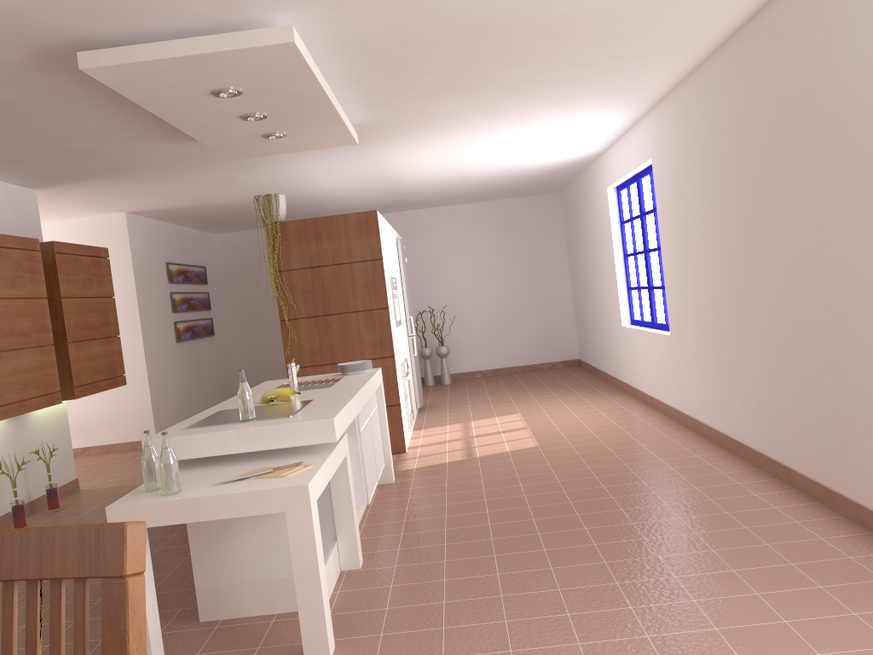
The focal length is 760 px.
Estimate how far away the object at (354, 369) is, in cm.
514.0
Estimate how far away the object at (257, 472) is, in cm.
294.2
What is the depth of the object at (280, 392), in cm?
401.2
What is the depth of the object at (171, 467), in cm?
280.9
